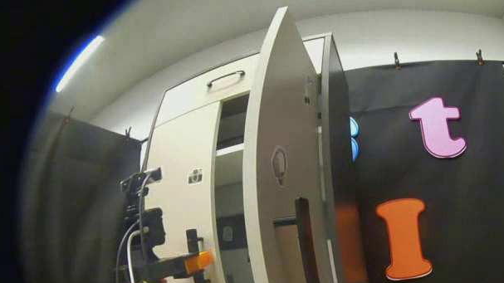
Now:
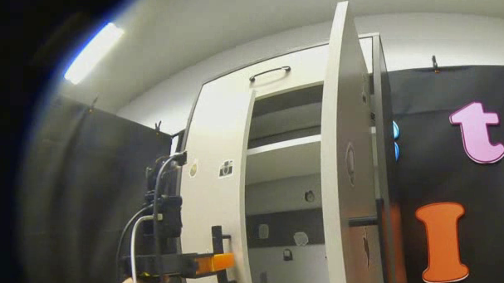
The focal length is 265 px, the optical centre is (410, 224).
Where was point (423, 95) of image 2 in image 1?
[383, 92]
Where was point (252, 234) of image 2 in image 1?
[220, 236]
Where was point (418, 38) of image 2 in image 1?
[382, 35]
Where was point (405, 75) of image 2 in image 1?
[365, 72]
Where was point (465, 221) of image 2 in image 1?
[426, 216]
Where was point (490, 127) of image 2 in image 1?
[450, 121]
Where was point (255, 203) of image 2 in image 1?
[226, 205]
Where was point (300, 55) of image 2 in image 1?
[255, 58]
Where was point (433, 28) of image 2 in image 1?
[399, 25]
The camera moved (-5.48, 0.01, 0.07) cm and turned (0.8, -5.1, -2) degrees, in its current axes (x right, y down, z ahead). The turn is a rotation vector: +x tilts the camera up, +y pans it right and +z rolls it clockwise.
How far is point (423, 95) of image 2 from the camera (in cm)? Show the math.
Match in image 1: (383, 92)
Lens distortion: too large to triangulate
Depth by eye ≈ 93.1 cm
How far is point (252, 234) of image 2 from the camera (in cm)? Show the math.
Match in image 1: (220, 236)
Lens distortion: too large to triangulate
Depth by eye ≈ 77.9 cm
